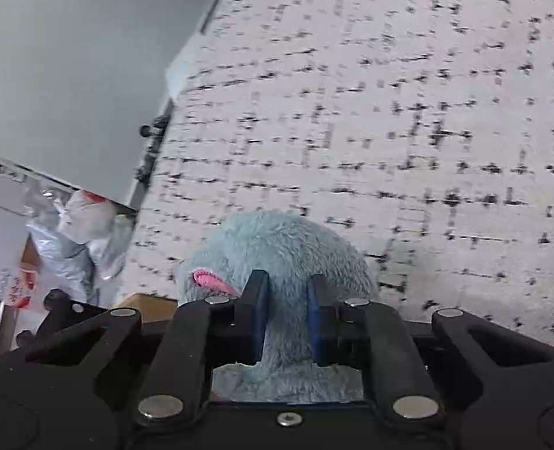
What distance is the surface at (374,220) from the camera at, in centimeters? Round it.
28

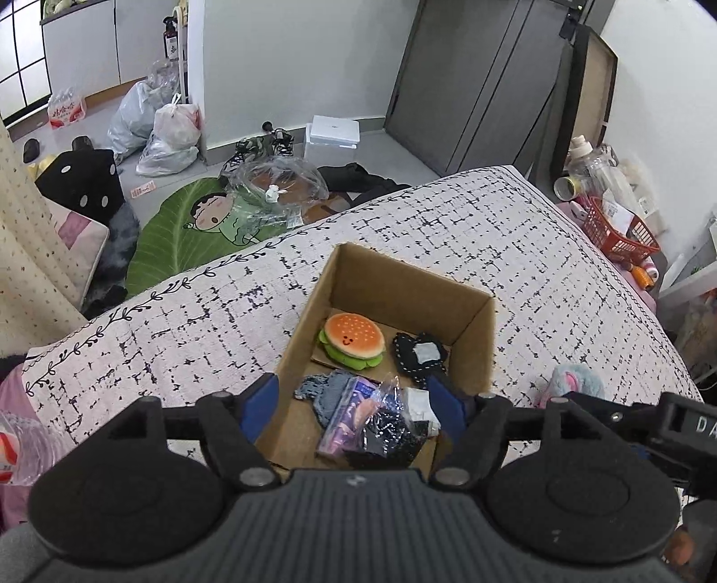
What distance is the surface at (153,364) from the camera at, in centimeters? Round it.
28

